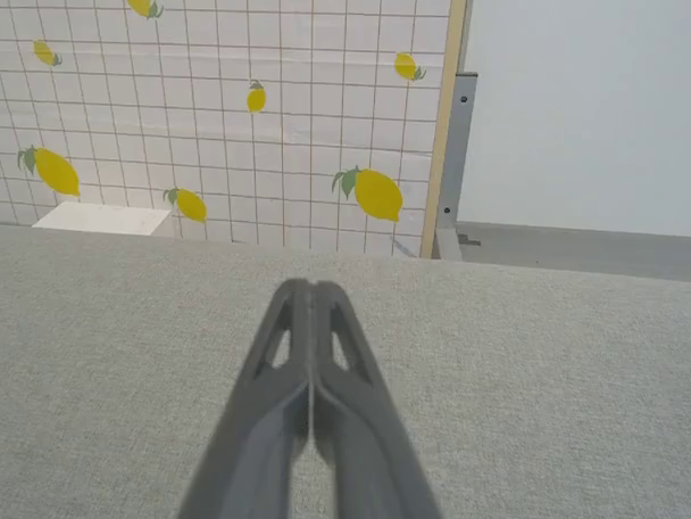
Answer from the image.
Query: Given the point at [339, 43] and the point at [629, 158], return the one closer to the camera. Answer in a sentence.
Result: Comparing the point at [339, 43] and the point at [629, 158], the smaller distance from the camera belongs to the point at [339, 43].
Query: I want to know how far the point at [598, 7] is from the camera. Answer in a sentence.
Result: The point at [598, 7] appears at a camera distance of 36.2 inches.
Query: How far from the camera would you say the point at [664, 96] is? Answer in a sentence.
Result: As far as I can tell, the point at [664, 96] is 38.6 inches from the camera.
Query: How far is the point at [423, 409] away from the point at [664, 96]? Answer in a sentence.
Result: Measured point to point, the point at [423, 409] and the point at [664, 96] are 35.7 inches apart.
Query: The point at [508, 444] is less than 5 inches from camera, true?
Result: No.
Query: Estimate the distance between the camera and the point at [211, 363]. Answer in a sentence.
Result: The camera is separated from the point at [211, 363] by 12.8 inches.
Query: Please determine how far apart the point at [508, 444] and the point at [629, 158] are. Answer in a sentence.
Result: The point at [508, 444] and the point at [629, 158] sit about 35.7 inches from each other.
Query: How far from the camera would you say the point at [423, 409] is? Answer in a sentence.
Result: The point at [423, 409] sits 11.9 inches from the camera.
